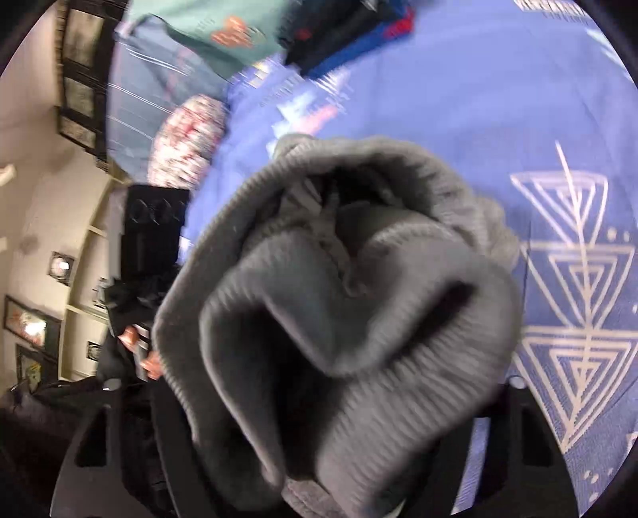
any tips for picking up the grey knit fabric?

pinch a thick fold and lift gently

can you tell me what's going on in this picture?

a gripper's camera looks down at a bunched-up grey knit garment over a blue patterned bed cover, with other fabrics nearby and framed pictures and shelves off to the left.

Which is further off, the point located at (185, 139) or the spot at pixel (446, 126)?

The point located at (185, 139).

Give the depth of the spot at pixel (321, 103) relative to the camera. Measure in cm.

35.9 cm.

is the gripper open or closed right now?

it looks open, with its jaws spread apart on either side of the grey fabric.

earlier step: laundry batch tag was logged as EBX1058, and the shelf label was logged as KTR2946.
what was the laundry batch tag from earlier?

the laundry batch tag was EBX1058.

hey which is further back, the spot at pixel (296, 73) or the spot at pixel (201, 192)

The spot at pixel (201, 192).

